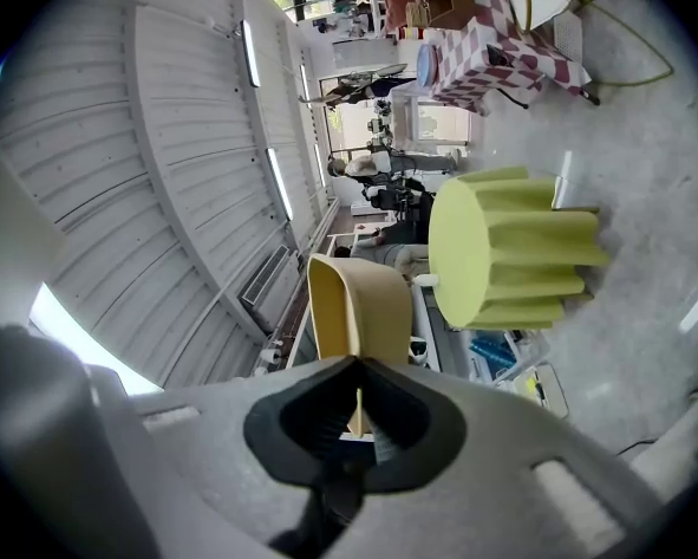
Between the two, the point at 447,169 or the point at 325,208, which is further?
the point at 325,208

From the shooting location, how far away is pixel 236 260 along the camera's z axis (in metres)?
2.38

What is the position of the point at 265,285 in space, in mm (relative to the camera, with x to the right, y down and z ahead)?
(-1232, 93, 2532)

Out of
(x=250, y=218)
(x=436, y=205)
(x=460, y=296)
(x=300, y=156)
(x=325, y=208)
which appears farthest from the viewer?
(x=325, y=208)

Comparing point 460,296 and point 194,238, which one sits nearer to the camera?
point 460,296

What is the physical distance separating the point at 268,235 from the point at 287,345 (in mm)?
2082

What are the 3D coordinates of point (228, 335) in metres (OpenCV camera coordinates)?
(-1.609, 0.752, 2.135)

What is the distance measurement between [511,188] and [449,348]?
7.138 ft

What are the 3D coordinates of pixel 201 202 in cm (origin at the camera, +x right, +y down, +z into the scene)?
(-178.5, -89.7, 172.6)

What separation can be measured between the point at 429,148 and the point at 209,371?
3561mm

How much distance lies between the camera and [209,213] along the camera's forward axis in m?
1.86

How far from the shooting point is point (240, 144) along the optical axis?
219.3 cm

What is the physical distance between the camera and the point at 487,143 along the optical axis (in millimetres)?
1102

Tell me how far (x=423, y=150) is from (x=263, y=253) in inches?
112.33

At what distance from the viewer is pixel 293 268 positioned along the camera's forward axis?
3311 mm

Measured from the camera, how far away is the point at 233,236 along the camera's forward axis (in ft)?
7.54

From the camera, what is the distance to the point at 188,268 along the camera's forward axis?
5.302 ft

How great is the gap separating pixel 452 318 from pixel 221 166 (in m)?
3.06

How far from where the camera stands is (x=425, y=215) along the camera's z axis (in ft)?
6.57

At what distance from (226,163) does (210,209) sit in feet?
2.52

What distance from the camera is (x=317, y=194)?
5017 mm

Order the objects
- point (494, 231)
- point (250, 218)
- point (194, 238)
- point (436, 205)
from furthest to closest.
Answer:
point (250, 218) > point (194, 238) > point (436, 205) > point (494, 231)

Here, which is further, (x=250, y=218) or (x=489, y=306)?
(x=250, y=218)
